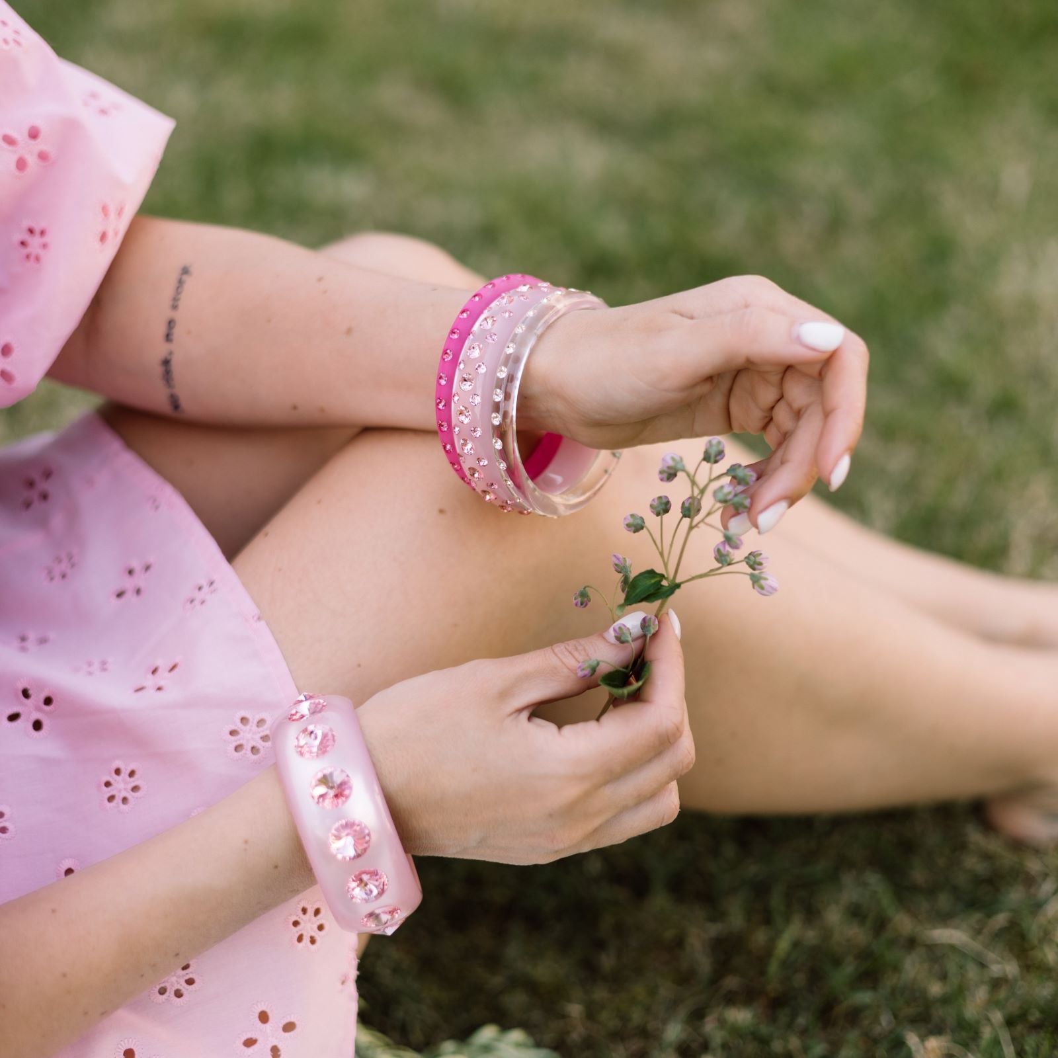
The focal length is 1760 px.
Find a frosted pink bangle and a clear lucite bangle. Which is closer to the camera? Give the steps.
Frosted pink bangle: pixel (344, 814), depth ≈ 53.6 cm
Clear lucite bangle: pixel (553, 454), depth ≈ 62.2 cm
Depths: 53.6 < 62.2
Closer to the camera: frosted pink bangle
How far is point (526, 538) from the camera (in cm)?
61.7
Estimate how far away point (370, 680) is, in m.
0.598
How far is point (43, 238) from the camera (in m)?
0.625
